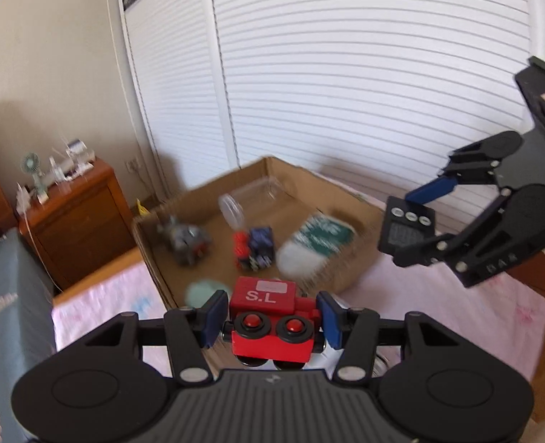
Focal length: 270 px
> how much deeper in the frame is pixel (124, 150) than pixel (290, 259)
Answer in meters. Leave out the unit.
1.010
> how much deeper in the frame is pixel (76, 247) than the red toy train located at (270, 324)
Answer in meters. Leave out the unit.
0.776
> how much deeper in the frame is pixel (136, 107) than pixel (333, 10)
Answer in meters. Leave out the unit.
0.824
> Along the viewing direction, how far away is pixel (363, 12), in meters? Leave out the unit.
0.363
> Is pixel (259, 188) more than 0.51m from where the picture was taken?
no
